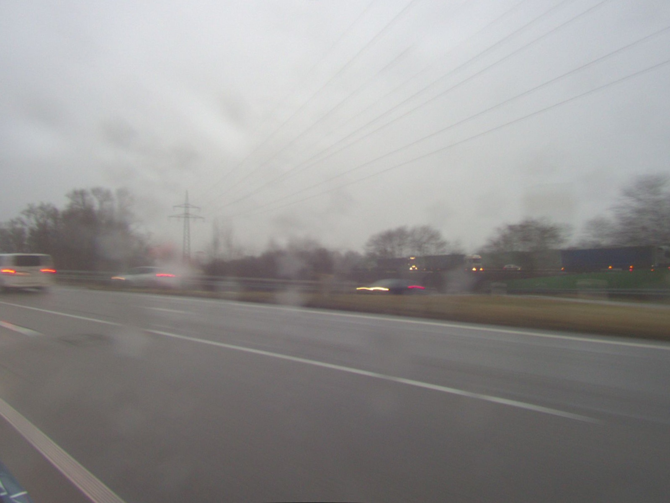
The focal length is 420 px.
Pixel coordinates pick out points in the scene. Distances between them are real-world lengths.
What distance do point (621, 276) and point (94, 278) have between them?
1723 inches

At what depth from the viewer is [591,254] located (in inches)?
2700

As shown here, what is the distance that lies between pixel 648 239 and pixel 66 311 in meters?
37.3

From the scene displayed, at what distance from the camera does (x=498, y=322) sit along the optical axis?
30.2 ft

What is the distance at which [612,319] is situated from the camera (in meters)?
8.86

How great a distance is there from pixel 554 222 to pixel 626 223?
94.0 feet

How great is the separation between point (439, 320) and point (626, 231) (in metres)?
29.8

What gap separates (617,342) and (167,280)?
26498 millimetres

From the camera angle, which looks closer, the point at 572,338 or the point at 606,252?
the point at 572,338

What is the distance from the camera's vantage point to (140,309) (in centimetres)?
1284

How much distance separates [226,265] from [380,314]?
3054 centimetres

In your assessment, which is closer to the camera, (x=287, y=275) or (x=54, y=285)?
(x=54, y=285)

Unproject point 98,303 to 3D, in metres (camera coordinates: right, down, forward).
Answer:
(-8.64, 1.86, 14.87)

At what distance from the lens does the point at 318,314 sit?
1146 centimetres

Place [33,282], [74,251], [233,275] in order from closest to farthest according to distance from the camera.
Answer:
[33,282], [233,275], [74,251]

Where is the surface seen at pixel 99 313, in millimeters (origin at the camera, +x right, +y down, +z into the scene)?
(-6923, 1776, 11990)

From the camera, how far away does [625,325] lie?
8236 millimetres

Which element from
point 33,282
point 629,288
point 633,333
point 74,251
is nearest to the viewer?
point 633,333

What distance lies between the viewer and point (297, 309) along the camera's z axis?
12.5 metres

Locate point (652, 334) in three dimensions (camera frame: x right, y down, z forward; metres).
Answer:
(5.53, 1.40, 7.56)

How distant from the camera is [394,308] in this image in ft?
38.9

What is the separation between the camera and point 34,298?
17856 mm

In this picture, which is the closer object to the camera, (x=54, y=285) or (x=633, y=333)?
(x=633, y=333)
